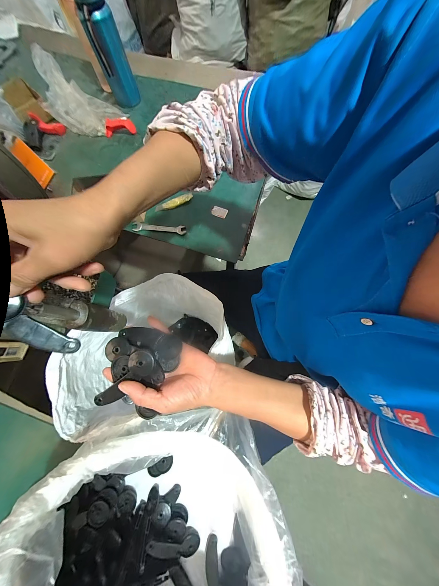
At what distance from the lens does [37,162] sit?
0.46m

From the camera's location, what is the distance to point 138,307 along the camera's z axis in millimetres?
551

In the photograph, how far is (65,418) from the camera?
0.36 meters

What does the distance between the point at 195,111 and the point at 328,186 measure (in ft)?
0.54

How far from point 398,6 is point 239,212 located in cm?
40.3

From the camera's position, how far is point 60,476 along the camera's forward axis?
10.08 inches

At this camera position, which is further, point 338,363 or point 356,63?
point 338,363

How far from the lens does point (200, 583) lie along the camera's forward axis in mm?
295

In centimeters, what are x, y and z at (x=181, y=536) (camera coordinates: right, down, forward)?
(-6.3, 39.8, 30.5)

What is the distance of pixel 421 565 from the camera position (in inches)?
27.74

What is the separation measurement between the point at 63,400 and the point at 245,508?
0.39m

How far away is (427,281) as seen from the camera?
13.9cm

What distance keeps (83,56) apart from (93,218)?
2.818ft

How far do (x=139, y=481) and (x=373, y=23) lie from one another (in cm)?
62.4

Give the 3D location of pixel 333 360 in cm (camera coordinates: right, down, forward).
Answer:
(14.8, 8.7, 24.2)

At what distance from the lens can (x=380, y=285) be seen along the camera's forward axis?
0.17 metres

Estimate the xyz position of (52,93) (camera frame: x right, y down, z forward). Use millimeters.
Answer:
(-433, -519, 484)

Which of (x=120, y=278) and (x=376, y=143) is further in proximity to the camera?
(x=120, y=278)

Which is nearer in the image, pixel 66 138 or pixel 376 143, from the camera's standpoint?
pixel 376 143

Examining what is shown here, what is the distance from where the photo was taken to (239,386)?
25.5 centimetres

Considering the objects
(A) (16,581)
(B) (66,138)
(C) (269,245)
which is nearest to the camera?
(A) (16,581)

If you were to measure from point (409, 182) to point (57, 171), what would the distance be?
0.72m

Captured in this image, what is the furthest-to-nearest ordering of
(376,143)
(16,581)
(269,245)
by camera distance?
(269,245)
(16,581)
(376,143)
